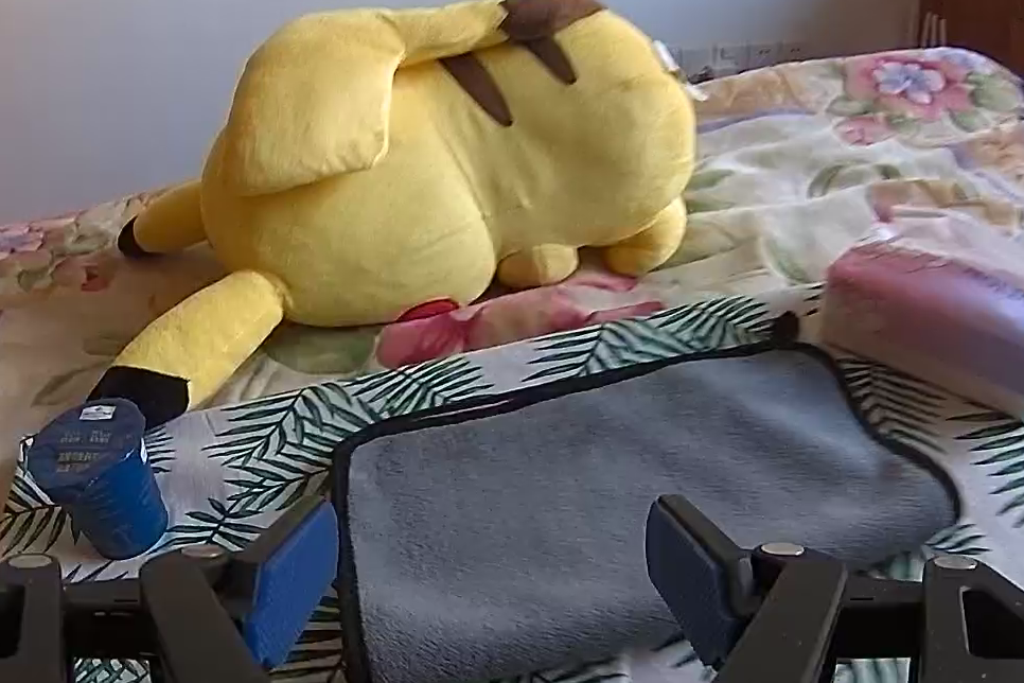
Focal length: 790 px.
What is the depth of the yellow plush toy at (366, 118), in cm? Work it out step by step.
Actual span ≈ 22.5 cm
Opposite edges: (335, 11), (423, 309)
Span in pixels = √((423 − 335)² + (309 − 11)²) = 311 px
Distance = focal length × actual span / span in pixels = 790 × 22.5 / 311 = 57.2 cm
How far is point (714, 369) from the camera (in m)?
0.445
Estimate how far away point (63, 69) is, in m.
1.354
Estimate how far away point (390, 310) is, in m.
0.556
